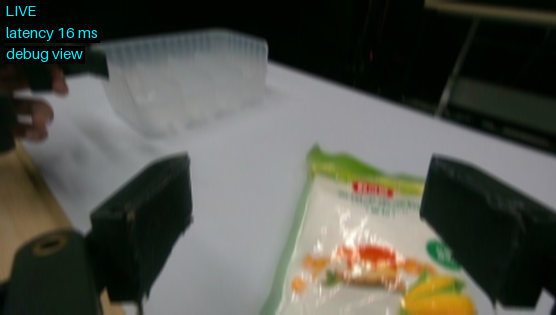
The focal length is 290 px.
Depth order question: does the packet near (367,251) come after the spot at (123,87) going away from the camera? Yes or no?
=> no
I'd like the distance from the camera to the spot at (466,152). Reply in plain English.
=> It's roughly 0.39m from the lens.
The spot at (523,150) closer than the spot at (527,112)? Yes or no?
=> yes
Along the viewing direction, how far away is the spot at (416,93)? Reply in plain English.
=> It's 2.12m away.
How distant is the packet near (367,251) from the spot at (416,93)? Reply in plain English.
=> roughly 2.21m
